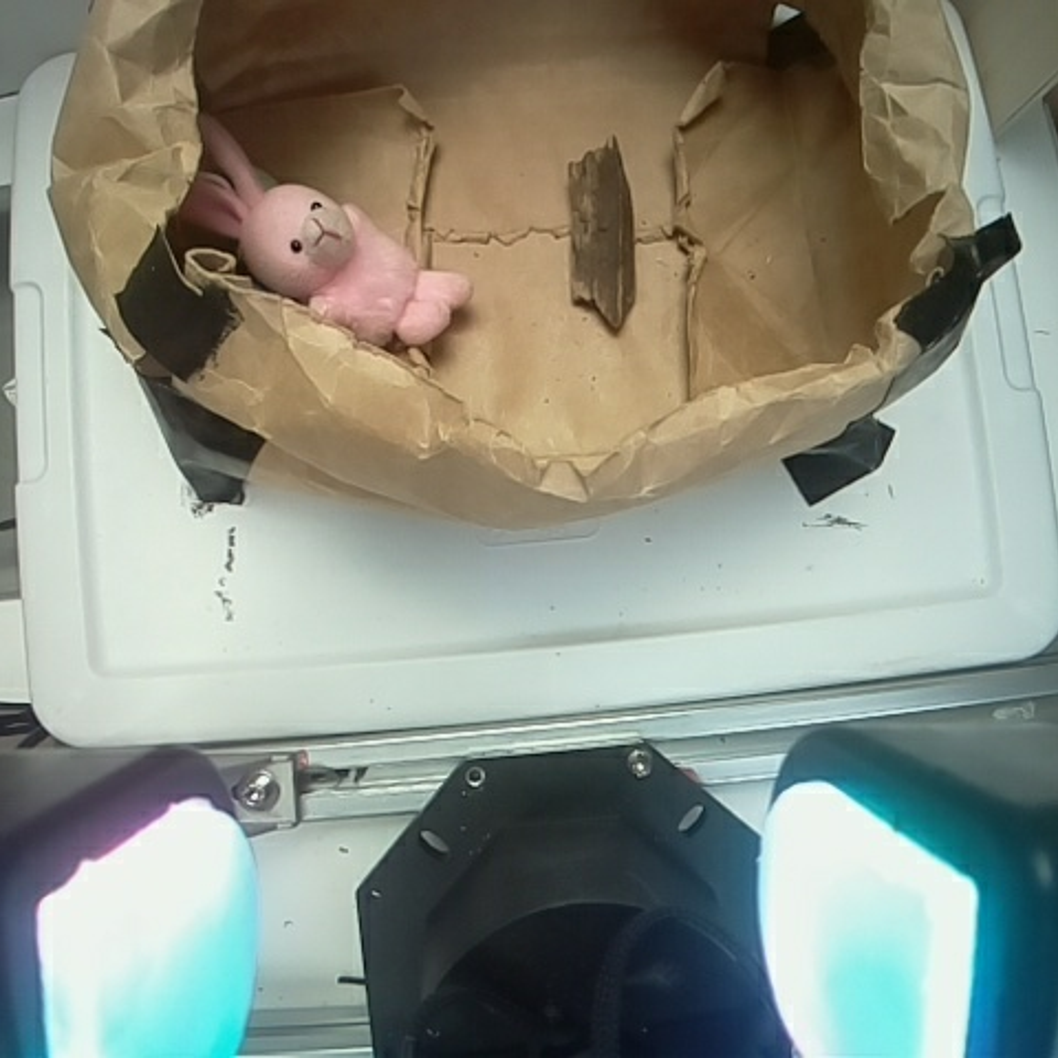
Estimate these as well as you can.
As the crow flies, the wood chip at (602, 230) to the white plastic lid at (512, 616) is 15.2 centimetres.
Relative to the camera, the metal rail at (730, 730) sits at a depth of 27.7 centimetres.
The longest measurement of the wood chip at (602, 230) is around 6.6 centimetres.
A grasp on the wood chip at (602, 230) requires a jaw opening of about 2.5 centimetres.
